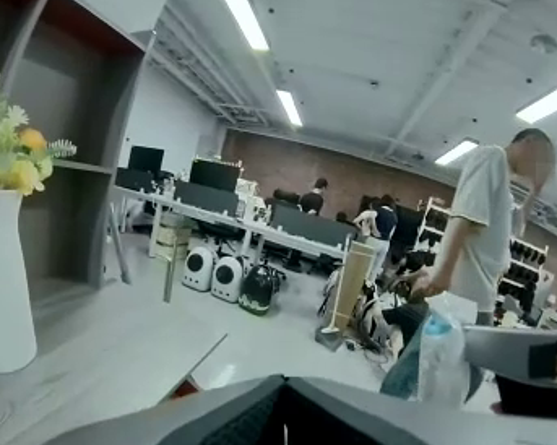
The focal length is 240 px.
Work out how much farther the spot at (418, 179) lies from the camera than the spot at (338, 86) does. Answer: 1.42 m
From the camera's point of view, how much farther is the spot at (223, 148) than the spot at (163, 244)? Answer: 2.69 m
Could you tell me how far apart the spot at (372, 86) and the spot at (223, 148) really are? Answer: 3.60 m
